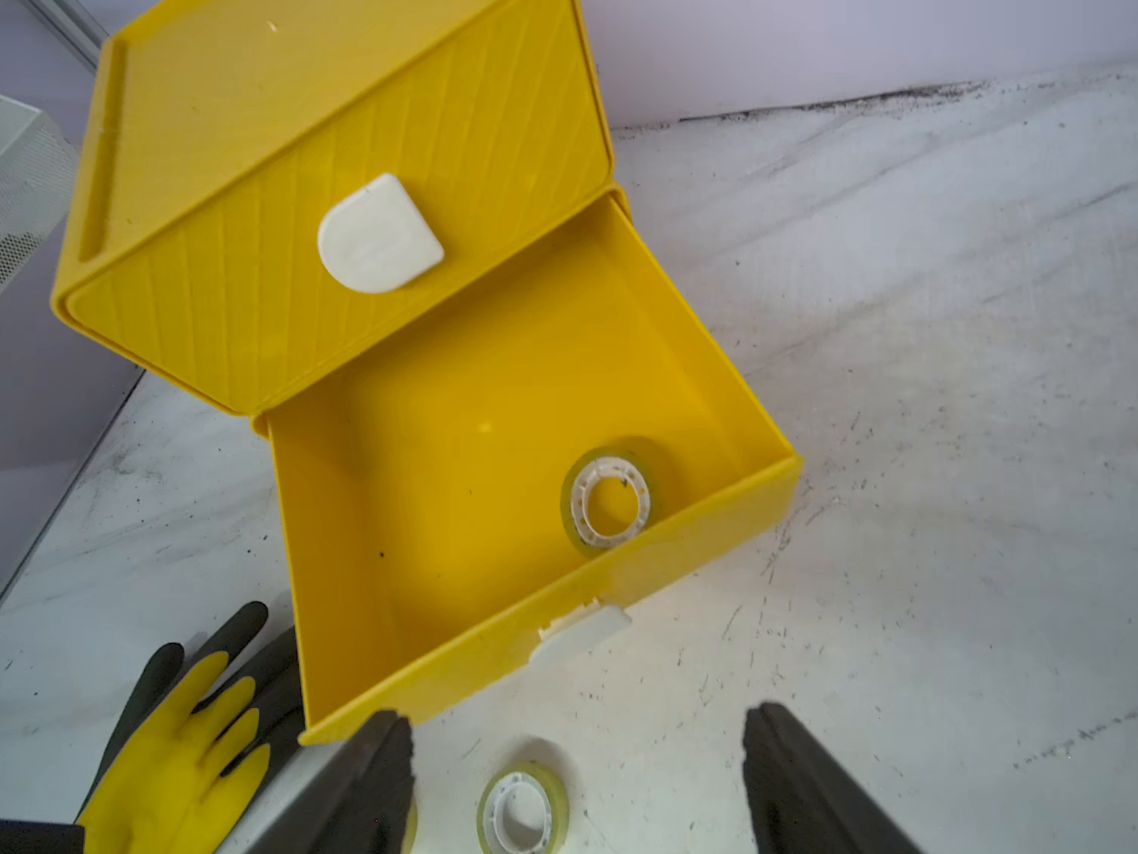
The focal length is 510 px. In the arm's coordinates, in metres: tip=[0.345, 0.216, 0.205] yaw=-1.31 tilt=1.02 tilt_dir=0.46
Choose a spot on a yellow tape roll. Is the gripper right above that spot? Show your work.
Yellow tape roll: pixel (517, 846)
Going straight down, the gripper lands at: (690, 753)
Offset right in the picture ≈ -0.086 m
Offset up in the picture ≈ -0.037 m
Picture right, in the arm's axes = (cos(yaw), sin(yaw)) = (cos(-1.31), sin(-1.31)) = (0.258, -0.966)
Picture up, in the arm's axes = (-sin(yaw), cos(yaw)) = (0.966, 0.258)
Move = offset right × picture right + offset up × picture up = -0.086 × (0.258, -0.966) + (-0.037) × (0.966, 0.258) = (-0.058, 0.074) m
New position = tip + move = (0.345, 0.216) + (-0.058, 0.074) = (0.287, 0.290) m
Distance to move = √((-0.058)² + 0.074²) = 0.094 m
Lined up (within 0.02 m)? 0.094 ≥ 0.02, so no
